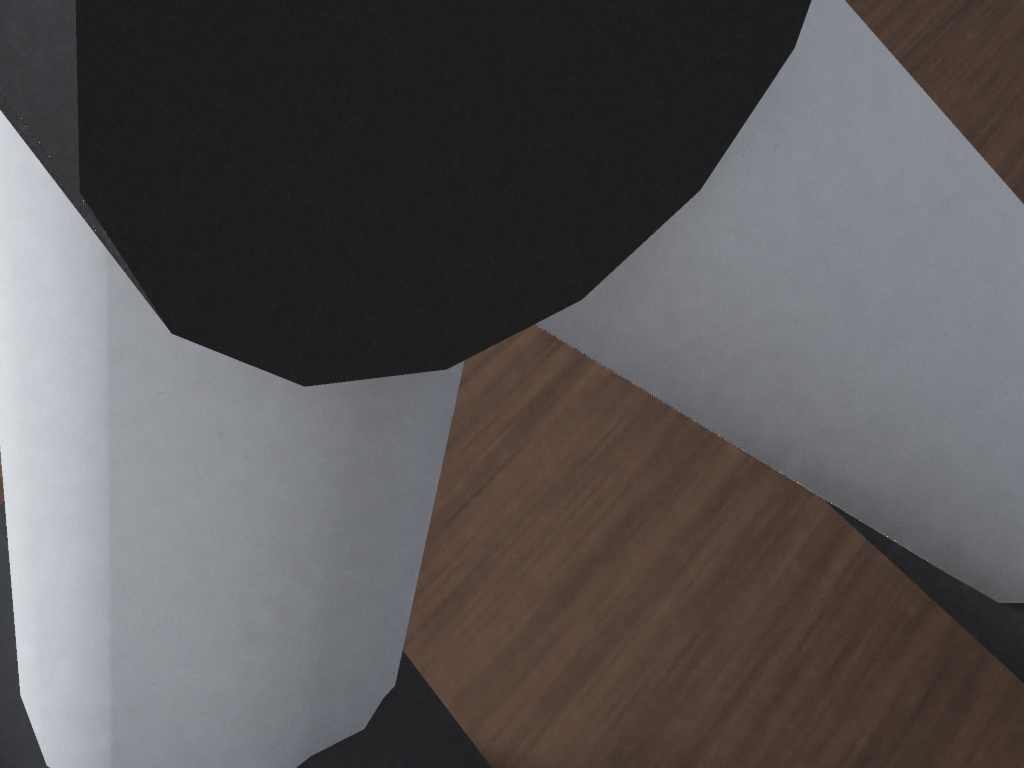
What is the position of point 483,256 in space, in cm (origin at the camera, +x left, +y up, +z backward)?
(0.4, 1.6, -17.1)

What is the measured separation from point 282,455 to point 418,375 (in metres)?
0.02

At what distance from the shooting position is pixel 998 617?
360 mm

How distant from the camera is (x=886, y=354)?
0.24 meters

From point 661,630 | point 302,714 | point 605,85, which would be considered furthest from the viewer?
point 661,630

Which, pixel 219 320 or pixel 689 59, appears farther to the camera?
pixel 689 59

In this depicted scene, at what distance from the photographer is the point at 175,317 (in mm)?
146

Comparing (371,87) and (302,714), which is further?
(302,714)

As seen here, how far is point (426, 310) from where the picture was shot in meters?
0.17

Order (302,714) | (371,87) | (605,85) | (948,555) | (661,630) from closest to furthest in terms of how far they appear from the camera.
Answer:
(371,87) → (605,85) → (302,714) → (948,555) → (661,630)

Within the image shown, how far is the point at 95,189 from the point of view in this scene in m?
0.13

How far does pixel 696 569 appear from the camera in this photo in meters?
0.48

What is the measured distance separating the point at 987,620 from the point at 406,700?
170 millimetres

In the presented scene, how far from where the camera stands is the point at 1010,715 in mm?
443

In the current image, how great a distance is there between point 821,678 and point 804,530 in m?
0.06

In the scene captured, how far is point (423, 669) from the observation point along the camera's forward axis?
1.482ft

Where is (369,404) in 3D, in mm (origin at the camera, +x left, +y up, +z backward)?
(22, -3, -205)

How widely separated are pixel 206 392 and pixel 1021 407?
0.540ft

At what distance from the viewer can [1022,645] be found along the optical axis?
0.36 meters

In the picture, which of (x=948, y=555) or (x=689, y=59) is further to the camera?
(x=948, y=555)

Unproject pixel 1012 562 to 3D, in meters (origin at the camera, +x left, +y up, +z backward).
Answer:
(-0.118, -0.042, -0.317)

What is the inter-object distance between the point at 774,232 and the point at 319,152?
0.294ft

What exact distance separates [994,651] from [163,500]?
25.8cm
